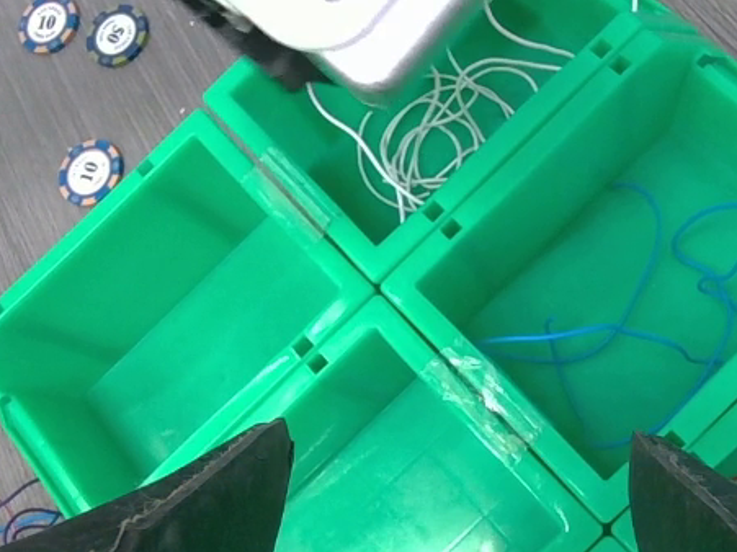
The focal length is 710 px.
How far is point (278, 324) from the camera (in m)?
0.358
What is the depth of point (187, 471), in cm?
11.7
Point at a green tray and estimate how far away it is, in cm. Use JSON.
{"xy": [178, 301], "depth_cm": 36.9}
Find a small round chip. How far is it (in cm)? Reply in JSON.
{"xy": [92, 165], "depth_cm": 40.1}
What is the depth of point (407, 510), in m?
0.326
